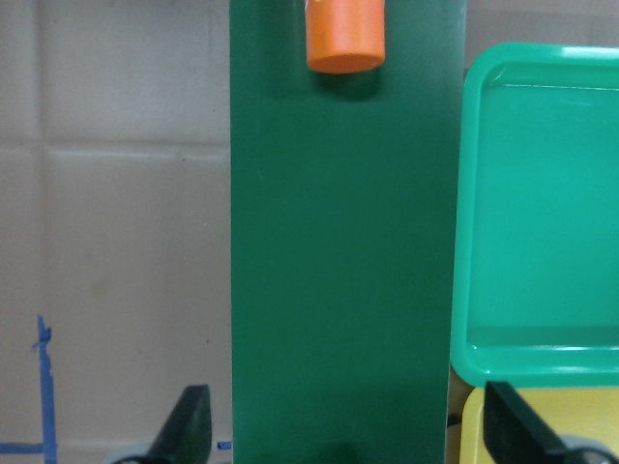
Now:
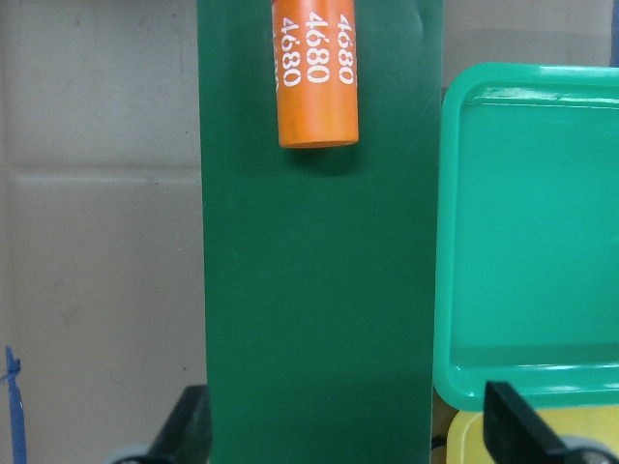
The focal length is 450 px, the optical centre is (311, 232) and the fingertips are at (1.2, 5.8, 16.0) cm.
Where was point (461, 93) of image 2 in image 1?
[483, 71]
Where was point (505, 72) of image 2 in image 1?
[527, 52]
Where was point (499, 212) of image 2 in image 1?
[517, 192]
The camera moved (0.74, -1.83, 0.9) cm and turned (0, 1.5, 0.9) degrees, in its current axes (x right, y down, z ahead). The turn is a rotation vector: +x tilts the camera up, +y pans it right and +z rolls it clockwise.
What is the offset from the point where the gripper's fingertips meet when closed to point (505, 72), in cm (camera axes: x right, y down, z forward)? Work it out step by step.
In image 1: (527, 52)
Lens distortion: small
With the camera's turn undone = (527, 52) rotated by (0, -1.5, -0.9) degrees = (510, 51)
Shift in y = 51 − 72 = -21 px
Pixels from centre = 51 − 232 = -181 px
Depth = (focal length × move down − pixels from centre × move ahead) ÷ shift = (450 × (-1.83) − (-181) × 0.9) ÷ (-21) = (-823.5 − (-162.9)) ÷ (-21) = -660.6 ÷ (-21) = 31.5 cm
Right of the camera = (x − centre x) × depth ÷ focal length = (505 − 311) × 31.5 ÷ 450 = 13.6 cm
Down from the camera = (y − centre y) × depth ÷ focal length = (72 − 232) × 31.5 ÷ 450 = -11.2 cm
Offset = (right, down, depth) − fingertips = (13.6, -11.2, 31.5) − (1.2, 5.8, 16.0) = (12.4, -17.0, 15.5) cm
Between the fingers? no
